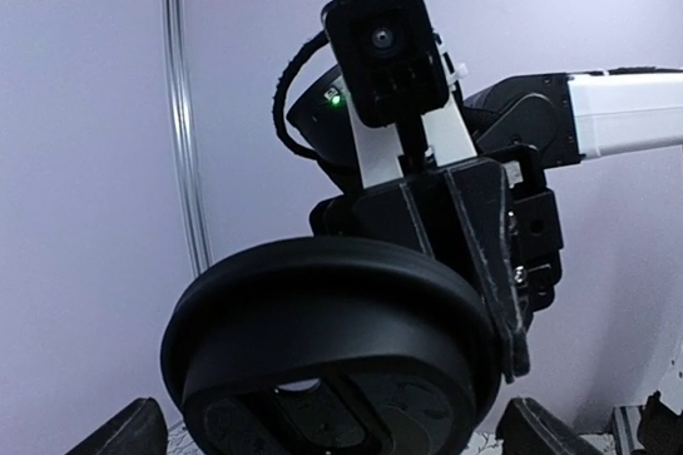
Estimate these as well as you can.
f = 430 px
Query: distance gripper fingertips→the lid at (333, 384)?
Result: Estimated at 0.9in.
